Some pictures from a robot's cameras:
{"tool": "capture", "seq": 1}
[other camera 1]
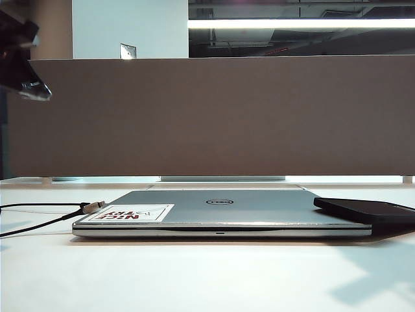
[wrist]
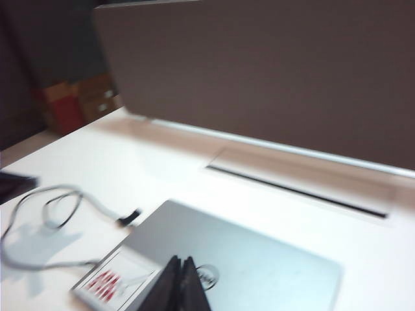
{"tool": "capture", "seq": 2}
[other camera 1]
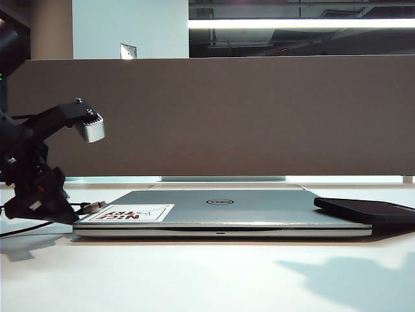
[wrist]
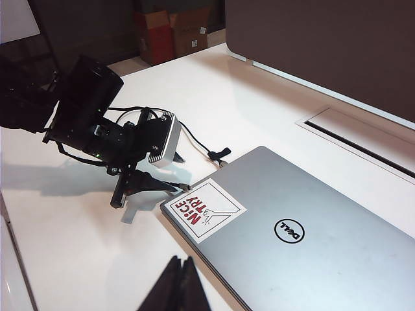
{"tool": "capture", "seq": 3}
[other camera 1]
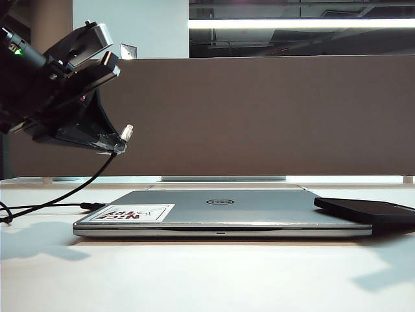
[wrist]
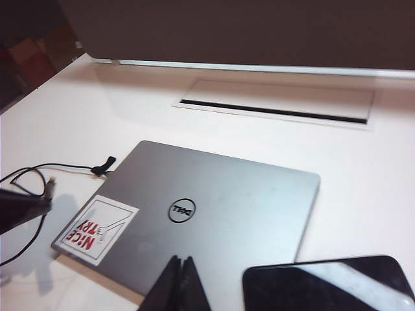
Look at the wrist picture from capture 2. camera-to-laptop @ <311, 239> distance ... 0.4 m
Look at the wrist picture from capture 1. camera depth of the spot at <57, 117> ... 2.7 m
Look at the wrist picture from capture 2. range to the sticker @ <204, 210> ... 0.4 m
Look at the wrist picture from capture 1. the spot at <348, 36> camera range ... 0.5 m
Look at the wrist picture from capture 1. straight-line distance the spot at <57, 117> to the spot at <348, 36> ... 2.7 m
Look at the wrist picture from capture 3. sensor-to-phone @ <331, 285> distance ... 0.3 m
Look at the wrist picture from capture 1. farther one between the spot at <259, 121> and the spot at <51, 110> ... the spot at <51, 110>
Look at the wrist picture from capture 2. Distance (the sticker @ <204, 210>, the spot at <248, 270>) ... 0.1 m
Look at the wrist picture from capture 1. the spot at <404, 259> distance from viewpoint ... 0.4 m
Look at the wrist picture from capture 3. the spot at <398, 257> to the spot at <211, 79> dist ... 0.5 m
